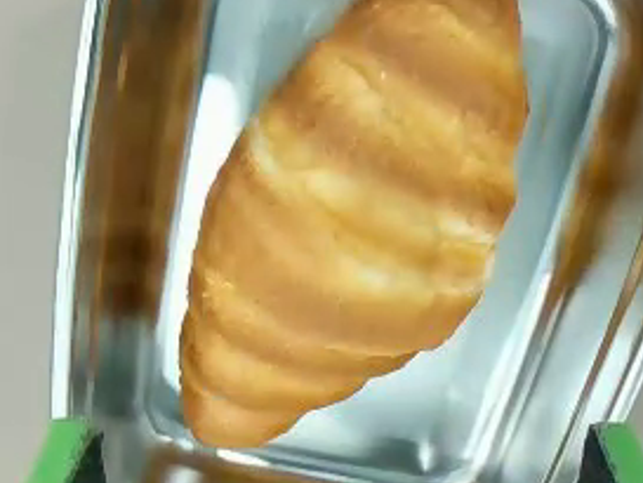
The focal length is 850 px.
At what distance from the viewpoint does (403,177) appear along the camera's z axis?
6.93 inches

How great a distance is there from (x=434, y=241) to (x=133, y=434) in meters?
0.114

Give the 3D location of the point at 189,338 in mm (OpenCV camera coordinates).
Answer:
(-33, 24, 209)

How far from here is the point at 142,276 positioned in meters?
0.225

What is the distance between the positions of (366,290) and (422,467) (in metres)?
0.097

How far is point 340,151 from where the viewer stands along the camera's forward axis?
17.6 cm

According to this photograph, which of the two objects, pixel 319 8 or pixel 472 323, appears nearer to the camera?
pixel 319 8

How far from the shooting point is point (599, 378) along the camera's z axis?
19.3 centimetres

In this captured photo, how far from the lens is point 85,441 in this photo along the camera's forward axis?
123 millimetres

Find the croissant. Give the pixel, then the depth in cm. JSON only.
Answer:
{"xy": [361, 192], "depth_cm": 17.6}

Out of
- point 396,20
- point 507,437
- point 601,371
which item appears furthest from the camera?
point 507,437

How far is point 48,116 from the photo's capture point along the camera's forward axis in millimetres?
220

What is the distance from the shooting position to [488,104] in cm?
17.6

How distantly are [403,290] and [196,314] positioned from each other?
5.3cm

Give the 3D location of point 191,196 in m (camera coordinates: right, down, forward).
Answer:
(-0.034, -0.012, 0.222)

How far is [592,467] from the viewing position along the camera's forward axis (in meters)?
0.121

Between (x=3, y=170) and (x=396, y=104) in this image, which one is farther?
(x=3, y=170)

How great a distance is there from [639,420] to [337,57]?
15.6cm
